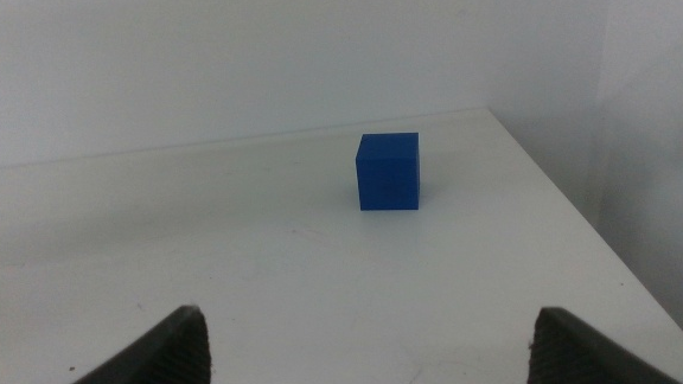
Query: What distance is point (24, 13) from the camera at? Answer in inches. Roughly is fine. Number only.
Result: 22
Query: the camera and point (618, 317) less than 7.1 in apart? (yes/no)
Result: No
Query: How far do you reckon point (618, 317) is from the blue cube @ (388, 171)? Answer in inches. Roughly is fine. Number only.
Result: 8
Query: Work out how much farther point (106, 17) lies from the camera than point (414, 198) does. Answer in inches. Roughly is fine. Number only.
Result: 5
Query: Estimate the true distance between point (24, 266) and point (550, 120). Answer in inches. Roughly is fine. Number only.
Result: 23
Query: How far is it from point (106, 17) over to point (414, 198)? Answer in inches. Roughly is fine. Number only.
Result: 15
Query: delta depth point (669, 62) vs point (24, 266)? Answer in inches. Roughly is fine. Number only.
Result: 3
